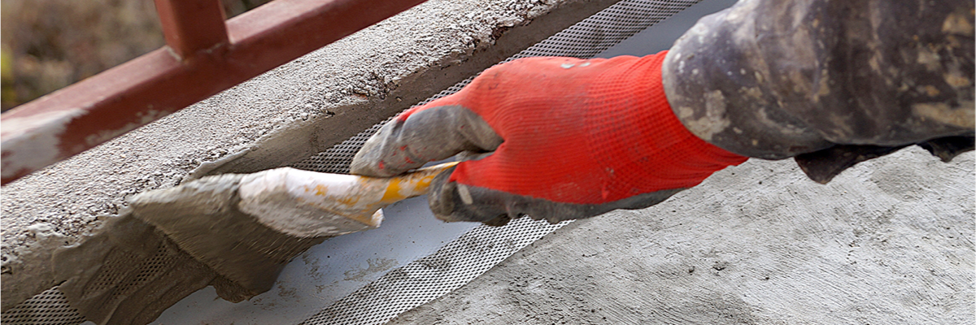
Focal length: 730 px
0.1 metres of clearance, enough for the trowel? yes
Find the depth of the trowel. 0.423 metres
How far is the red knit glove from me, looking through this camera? 0.325 metres
